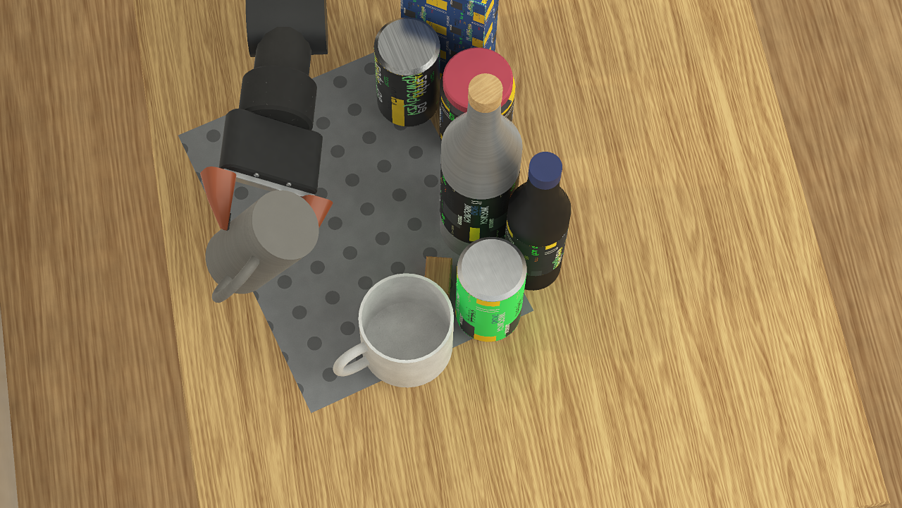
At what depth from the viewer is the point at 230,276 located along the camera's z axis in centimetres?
167.4

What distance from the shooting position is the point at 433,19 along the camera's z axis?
1.77 metres

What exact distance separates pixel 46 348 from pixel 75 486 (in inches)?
8.72

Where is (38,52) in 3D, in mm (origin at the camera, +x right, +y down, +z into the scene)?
(-665, -324, 2841)

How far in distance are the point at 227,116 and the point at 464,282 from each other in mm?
279

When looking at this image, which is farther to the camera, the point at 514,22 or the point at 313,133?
the point at 514,22

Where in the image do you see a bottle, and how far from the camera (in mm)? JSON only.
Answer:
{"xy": [540, 220], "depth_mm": 1642}

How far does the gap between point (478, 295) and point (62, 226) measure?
1243 mm

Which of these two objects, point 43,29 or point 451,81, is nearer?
point 451,81

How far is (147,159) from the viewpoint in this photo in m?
2.77

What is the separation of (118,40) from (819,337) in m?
1.47

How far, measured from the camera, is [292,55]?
1.72 m

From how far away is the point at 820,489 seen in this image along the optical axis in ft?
5.62

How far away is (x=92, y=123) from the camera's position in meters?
2.79

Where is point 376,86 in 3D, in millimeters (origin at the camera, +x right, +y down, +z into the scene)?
(-77, -173, 1822)

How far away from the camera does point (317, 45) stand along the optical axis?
5.720ft

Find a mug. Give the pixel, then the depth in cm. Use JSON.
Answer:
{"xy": [402, 331], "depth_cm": 176.5}

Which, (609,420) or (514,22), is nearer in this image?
(609,420)

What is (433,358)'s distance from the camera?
5.548ft
